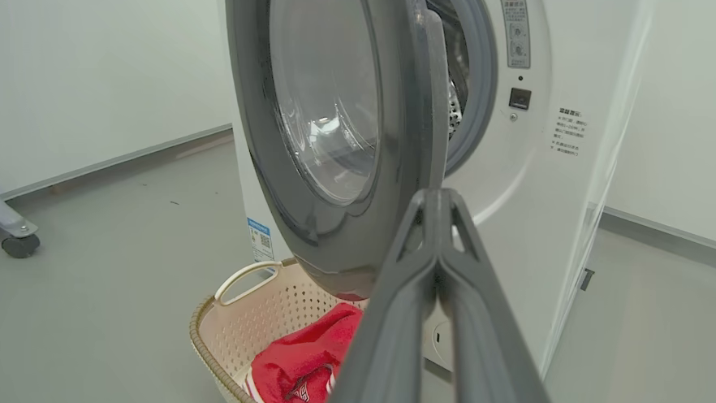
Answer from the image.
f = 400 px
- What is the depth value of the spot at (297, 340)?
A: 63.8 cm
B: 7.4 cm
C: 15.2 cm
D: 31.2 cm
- A
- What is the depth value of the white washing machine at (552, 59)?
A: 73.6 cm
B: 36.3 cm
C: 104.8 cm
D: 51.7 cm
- B
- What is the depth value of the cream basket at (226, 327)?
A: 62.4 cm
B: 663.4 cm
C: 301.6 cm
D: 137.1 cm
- A
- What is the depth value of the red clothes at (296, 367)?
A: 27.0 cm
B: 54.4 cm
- B
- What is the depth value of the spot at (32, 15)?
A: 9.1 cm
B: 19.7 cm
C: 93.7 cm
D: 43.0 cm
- C
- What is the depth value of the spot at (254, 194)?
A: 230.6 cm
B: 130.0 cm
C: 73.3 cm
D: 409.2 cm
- C
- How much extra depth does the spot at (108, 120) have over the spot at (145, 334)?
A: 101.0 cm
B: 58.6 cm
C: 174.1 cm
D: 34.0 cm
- D
